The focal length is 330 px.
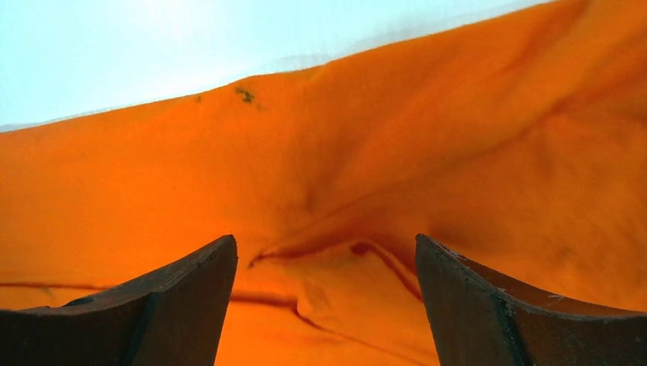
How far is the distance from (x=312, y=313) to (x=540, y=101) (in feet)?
0.518

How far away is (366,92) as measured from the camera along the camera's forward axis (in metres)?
0.147

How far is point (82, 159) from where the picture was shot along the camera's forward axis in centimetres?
19.3

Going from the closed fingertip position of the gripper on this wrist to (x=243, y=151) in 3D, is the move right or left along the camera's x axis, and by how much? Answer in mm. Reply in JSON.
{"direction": "left", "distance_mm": 42}

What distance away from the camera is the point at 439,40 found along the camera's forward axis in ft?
0.435

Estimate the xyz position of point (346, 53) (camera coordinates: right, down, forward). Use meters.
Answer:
(0.007, -0.060, 0.148)

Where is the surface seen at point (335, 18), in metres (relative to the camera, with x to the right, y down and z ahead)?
(0.002, -0.074, 0.144)

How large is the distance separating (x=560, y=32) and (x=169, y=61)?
172 mm

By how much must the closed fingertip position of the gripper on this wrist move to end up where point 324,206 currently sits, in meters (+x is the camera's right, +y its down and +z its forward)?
(-0.001, -0.017, 0.021)

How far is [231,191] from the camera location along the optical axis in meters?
0.179

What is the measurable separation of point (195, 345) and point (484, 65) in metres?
0.145

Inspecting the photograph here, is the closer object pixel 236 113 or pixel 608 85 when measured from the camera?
pixel 608 85

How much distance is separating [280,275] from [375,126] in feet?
0.332

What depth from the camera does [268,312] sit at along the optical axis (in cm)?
20.3

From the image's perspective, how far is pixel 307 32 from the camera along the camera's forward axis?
0.487ft

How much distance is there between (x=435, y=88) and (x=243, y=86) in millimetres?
89

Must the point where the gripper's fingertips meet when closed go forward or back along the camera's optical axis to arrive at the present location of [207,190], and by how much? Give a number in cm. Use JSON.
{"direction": "forward", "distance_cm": 3.3}

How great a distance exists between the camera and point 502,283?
0.291 feet

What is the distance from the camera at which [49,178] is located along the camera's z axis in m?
0.203

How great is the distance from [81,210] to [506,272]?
248mm

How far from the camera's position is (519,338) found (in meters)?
0.068

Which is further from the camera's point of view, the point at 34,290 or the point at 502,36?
the point at 34,290

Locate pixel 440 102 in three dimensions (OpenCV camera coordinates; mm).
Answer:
(47, -36, 140)

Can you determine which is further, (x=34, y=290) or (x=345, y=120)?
(x=34, y=290)

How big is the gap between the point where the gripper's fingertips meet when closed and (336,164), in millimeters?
41

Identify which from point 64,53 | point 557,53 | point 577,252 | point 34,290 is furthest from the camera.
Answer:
point 34,290

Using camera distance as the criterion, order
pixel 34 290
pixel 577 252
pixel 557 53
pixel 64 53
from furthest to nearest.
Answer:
pixel 34 290, pixel 64 53, pixel 577 252, pixel 557 53
